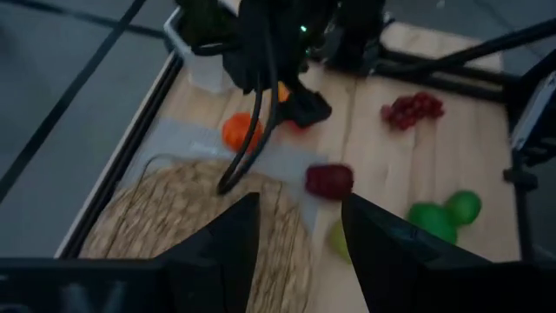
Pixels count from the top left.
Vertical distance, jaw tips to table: 0.39 metres.
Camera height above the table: 0.50 metres.
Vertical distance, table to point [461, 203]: 0.05 metres.
